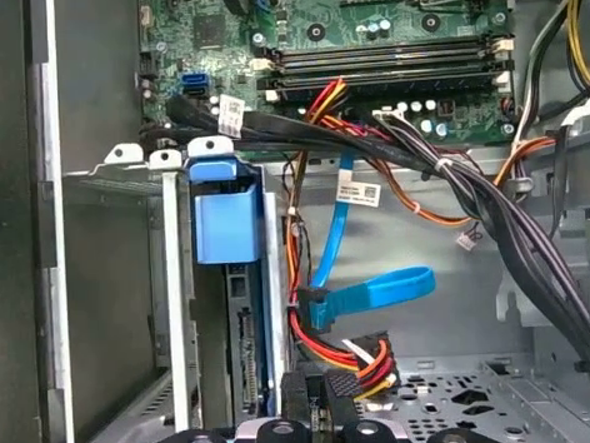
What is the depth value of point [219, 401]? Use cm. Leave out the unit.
19.3
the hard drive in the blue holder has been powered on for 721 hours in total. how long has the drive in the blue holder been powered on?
721 hours
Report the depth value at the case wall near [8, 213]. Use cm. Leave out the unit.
17.5
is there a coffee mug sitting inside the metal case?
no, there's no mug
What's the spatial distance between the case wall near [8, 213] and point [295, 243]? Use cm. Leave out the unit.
14.3
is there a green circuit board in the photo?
yes, there's a green circuit board at the top.
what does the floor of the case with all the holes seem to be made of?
it looks like it's made of metal.
